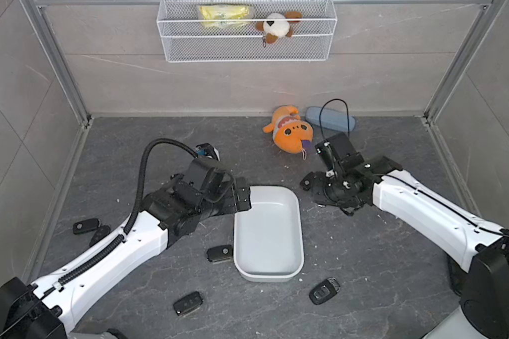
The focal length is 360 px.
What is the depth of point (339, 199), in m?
0.740
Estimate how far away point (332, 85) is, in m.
1.183
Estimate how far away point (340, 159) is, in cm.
68.1
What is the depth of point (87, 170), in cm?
109.6
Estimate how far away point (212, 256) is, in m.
0.917
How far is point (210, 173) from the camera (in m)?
0.612
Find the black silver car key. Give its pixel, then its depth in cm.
(320, 293), 84.5 cm
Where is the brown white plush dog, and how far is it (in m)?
(272, 32), 0.874 m
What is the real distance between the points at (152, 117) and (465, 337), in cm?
100.4
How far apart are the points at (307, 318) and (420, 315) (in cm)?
25.8
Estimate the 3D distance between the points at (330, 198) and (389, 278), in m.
0.297
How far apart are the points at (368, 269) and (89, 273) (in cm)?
68.4
